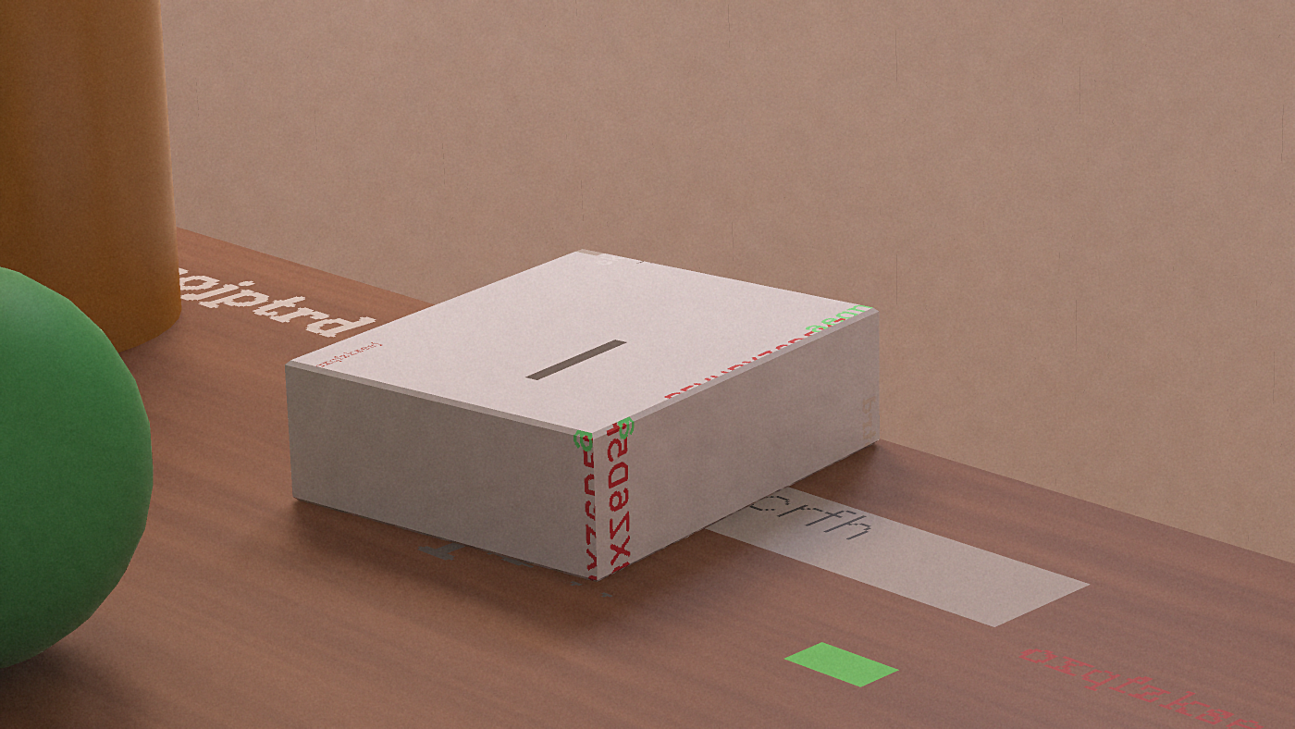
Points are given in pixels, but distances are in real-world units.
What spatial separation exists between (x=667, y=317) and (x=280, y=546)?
8.5 centimetres

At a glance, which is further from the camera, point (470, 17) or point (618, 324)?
point (470, 17)

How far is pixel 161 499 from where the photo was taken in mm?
630

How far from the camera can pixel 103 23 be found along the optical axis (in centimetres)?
69.2

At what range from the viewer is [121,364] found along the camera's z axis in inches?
21.62

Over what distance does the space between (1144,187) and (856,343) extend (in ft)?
0.979

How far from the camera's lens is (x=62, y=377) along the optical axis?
0.530m

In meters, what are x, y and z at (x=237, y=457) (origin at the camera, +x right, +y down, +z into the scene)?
(-0.077, 0.018, 0.650)

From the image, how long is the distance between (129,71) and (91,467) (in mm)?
187

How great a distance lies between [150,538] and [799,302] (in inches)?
5.06

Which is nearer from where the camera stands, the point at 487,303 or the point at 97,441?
the point at 97,441

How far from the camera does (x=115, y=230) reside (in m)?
0.705

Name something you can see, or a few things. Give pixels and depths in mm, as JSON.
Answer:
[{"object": "box", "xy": [584, 410], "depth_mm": 589}]

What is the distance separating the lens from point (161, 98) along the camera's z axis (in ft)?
2.350

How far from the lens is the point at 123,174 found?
0.704m

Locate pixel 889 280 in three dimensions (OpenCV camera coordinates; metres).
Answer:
(0.070, -0.024, 0.992)

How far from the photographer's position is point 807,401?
0.626 m

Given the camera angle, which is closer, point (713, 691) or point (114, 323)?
point (713, 691)
